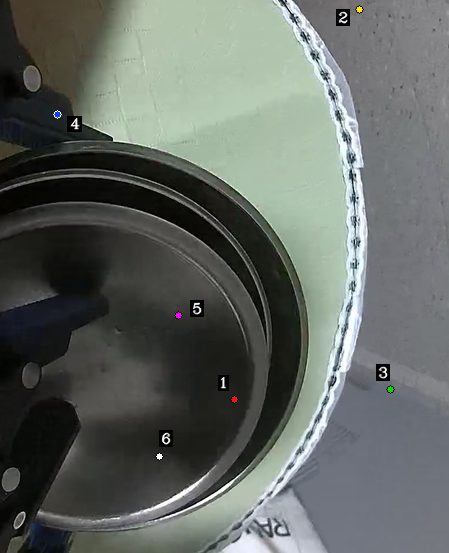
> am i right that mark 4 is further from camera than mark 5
no
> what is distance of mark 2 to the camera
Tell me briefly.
From the lens, mark 2 is about 55.3 cm away.
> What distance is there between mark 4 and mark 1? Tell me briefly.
The segment joining mark 4 and mark 1 has a length of 12.0 cm.
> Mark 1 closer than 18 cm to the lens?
yes
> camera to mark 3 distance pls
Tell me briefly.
Relative to the camera, mark 3 sits at a depth of 92.4 cm.
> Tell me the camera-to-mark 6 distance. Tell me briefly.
From the viewpoint of this photo, mark 6 is 14.1 cm away.
